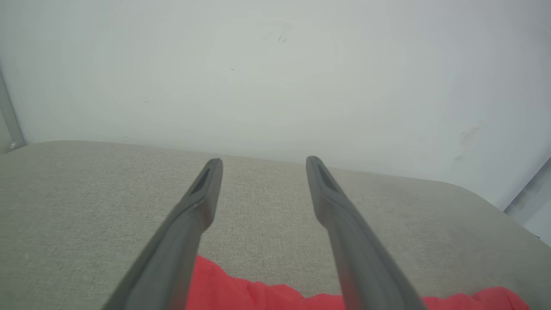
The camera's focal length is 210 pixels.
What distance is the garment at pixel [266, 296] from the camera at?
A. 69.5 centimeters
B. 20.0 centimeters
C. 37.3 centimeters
B
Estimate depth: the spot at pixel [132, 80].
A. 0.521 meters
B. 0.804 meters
A
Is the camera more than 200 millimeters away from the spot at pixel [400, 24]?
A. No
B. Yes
B
